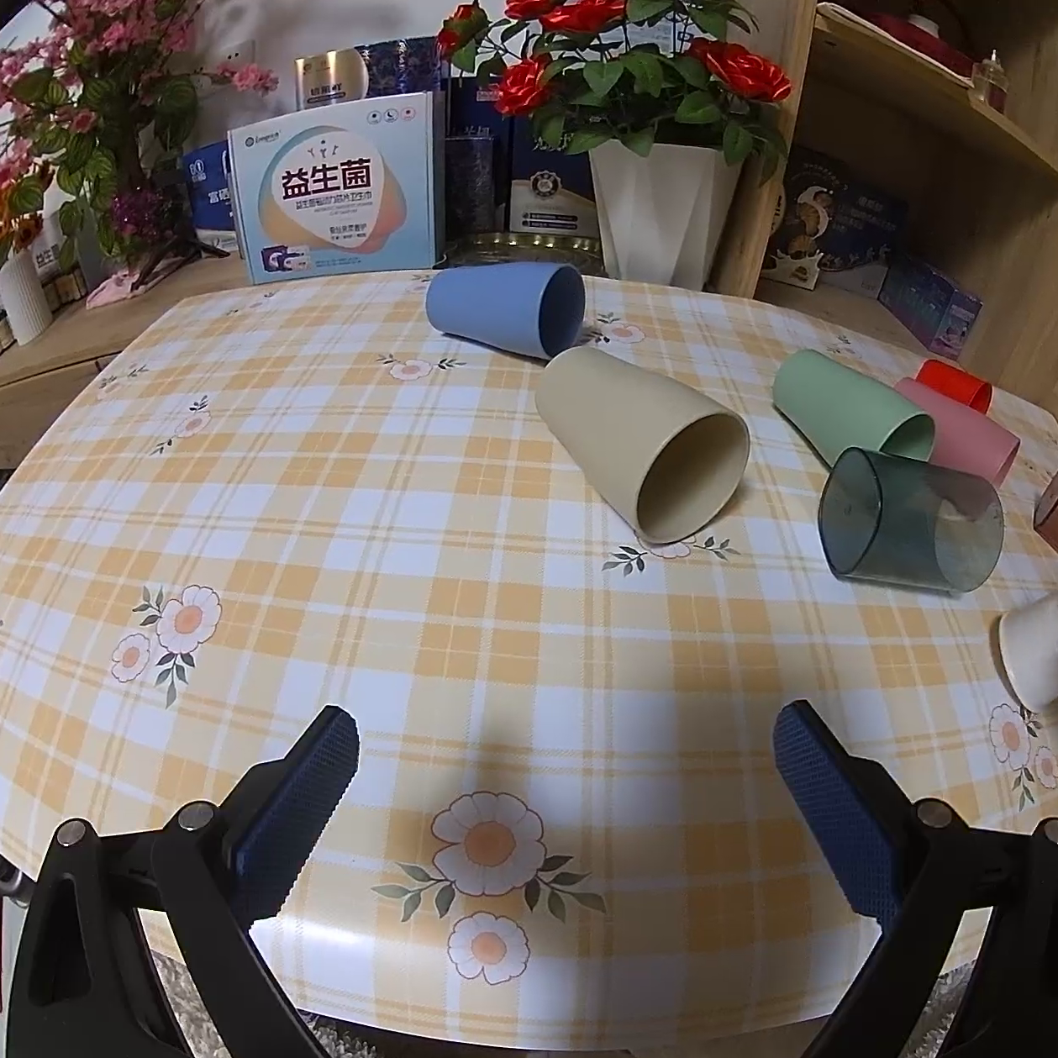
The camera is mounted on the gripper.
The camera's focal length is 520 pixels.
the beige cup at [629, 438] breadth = 0.064 meters
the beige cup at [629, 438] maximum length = 0.117 meters
